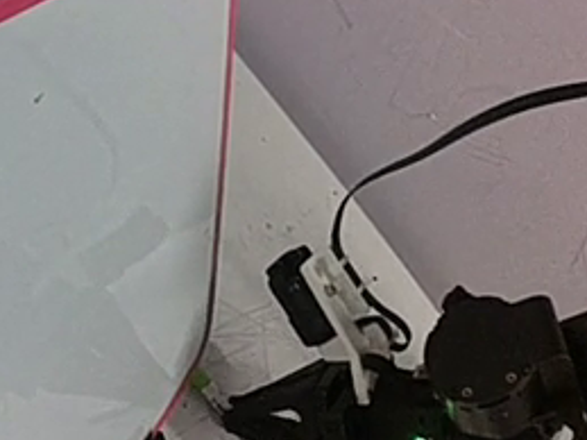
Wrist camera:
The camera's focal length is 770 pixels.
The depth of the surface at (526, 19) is 71 centimetres.
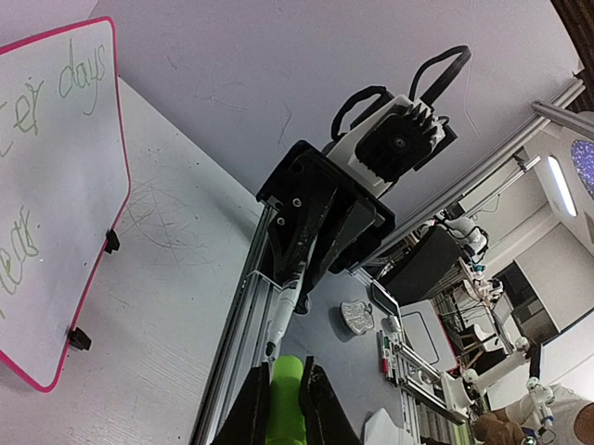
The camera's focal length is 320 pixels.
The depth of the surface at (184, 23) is 65 centimetres.
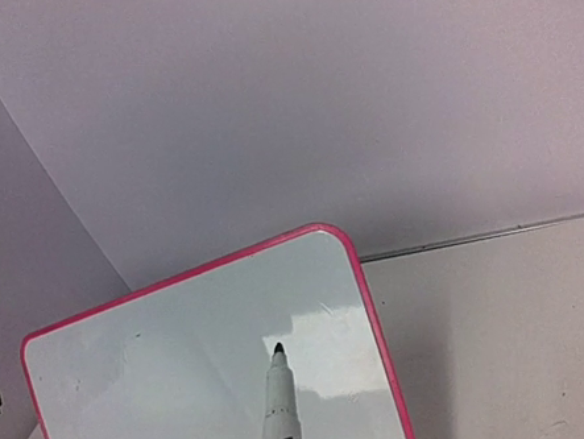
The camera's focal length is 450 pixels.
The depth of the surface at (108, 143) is 80 centimetres.
